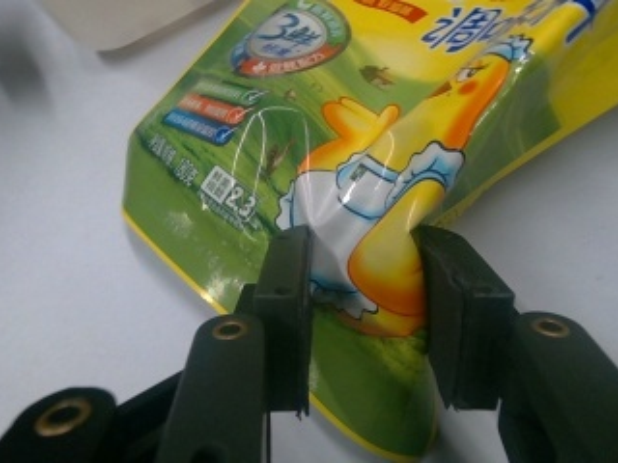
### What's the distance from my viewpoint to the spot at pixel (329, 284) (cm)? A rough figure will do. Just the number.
9

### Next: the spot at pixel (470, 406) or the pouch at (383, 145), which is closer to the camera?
spot at pixel (470, 406)

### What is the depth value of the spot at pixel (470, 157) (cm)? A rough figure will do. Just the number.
9

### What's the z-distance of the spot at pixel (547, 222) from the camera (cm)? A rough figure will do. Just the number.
12

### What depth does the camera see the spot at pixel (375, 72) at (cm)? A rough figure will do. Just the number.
12

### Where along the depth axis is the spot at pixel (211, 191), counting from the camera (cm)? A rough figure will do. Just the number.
12

